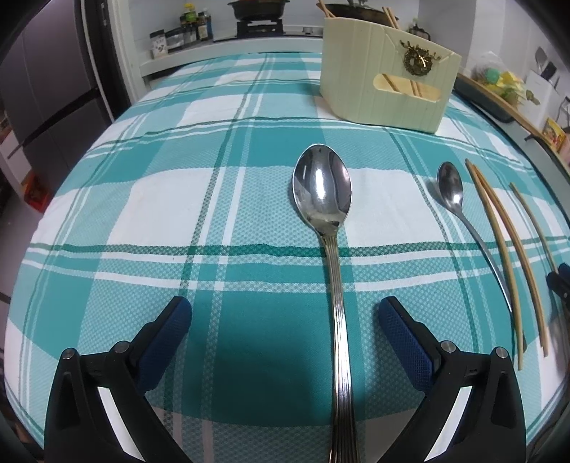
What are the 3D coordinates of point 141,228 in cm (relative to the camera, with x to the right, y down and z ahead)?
(-10.4, -0.3, 13.8)

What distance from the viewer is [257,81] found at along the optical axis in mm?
323

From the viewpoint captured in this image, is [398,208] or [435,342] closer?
[435,342]

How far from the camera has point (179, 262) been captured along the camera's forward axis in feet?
0.402

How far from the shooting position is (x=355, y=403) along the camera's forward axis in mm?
77

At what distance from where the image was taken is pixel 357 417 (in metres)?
0.072

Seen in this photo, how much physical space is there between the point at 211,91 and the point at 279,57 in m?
0.319

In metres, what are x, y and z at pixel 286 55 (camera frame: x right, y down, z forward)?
(0.005, -0.503, 0.488)

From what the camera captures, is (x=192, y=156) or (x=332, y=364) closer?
(x=332, y=364)

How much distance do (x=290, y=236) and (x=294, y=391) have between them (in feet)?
0.283

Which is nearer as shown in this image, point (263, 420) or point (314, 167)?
point (263, 420)

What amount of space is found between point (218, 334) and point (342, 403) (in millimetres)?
70

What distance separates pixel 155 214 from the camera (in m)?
0.145

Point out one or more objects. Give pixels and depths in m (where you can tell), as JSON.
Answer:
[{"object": "small steel spoon", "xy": [452, 192], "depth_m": 0.142}, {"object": "big ribbed-handle steel spoon", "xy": [327, 221], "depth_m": 0.132}, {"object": "brass wreath badge", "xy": [426, 60]}, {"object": "counter", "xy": [116, 199], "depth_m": 0.157}]

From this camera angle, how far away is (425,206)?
5.89 inches

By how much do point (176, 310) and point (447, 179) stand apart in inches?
8.16

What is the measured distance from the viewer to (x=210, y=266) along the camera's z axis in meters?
0.121

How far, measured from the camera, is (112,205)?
153 millimetres
